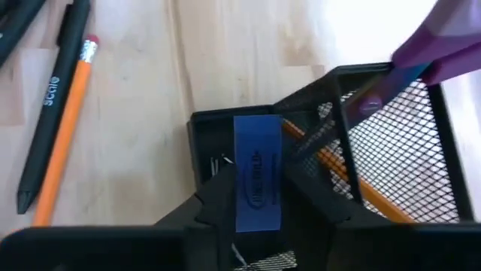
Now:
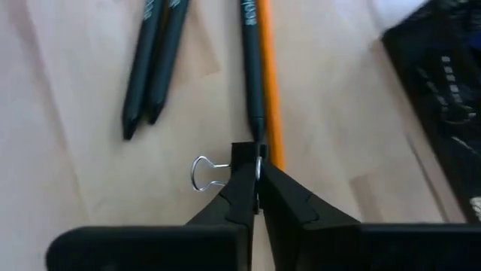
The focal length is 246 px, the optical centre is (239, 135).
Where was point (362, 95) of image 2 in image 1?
[154, 171]
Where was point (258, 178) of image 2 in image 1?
on the gripper
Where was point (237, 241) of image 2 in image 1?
on the gripper
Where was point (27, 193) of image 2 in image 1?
out of view
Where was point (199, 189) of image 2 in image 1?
out of view
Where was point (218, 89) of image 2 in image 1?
[15, 141]
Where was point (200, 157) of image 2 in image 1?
out of view
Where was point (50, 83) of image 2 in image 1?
out of view
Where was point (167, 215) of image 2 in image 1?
out of view
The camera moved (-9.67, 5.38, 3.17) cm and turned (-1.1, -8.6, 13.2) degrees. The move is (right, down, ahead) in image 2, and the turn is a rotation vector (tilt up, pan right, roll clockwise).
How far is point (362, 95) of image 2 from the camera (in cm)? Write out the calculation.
Same point in image 1: (154, 171)
Lens distortion: small
With the camera's turn undone = (154, 171) rotated by (1.1, 8.6, -13.2) degrees = (203, 179)
Disparity in x = 203 − 362 = -159 px
Pixels from centre = 203 − 239 = -36 px
Depth = (focal length × move right − pixels from centre × move ahead) / disparity = (246 × (-9.67) − (-36) × 3.17) / (-159) = (-2378.82 − (-114.12)) / (-159) = -2264.7 / (-159) = 14.2 cm
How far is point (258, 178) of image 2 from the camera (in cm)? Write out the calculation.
Same point in image 1: it moves with the camera, so can't triangulate
Estimated depth ≈ 9.3 cm
